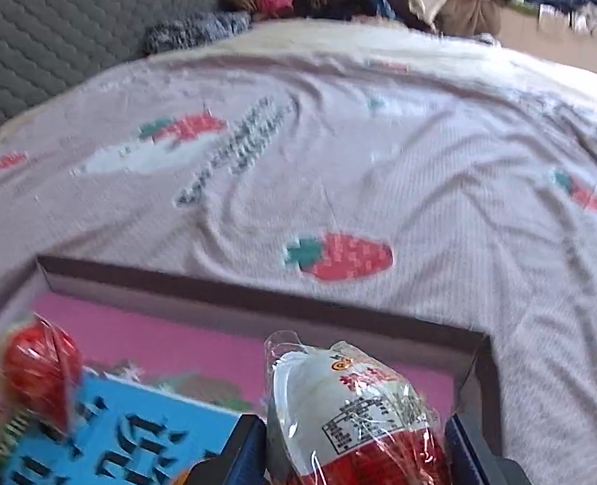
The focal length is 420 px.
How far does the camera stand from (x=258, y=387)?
0.20m

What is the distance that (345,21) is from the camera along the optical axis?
1534mm

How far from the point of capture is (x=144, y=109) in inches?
21.42

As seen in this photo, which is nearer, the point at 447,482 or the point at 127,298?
the point at 447,482

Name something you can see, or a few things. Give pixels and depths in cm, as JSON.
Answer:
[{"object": "red-and-white wrapped snack", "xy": [362, 465], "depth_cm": 8.5}]

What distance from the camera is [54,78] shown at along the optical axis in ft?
2.66

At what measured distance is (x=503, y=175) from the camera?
0.37 meters

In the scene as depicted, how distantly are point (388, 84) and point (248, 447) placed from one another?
608mm

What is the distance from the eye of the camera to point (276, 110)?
499mm

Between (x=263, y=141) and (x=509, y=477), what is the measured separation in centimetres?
39.7

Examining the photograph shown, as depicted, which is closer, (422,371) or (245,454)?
(245,454)

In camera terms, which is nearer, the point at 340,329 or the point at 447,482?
the point at 447,482

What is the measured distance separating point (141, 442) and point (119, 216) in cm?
21.3

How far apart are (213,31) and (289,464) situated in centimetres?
127.2

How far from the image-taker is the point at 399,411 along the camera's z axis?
0.10 meters

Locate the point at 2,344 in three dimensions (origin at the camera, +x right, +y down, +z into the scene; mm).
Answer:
(-152, 42, 167)

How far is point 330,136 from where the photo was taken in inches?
17.13

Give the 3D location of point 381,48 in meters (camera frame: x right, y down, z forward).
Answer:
(0.194, -0.511, 0.980)
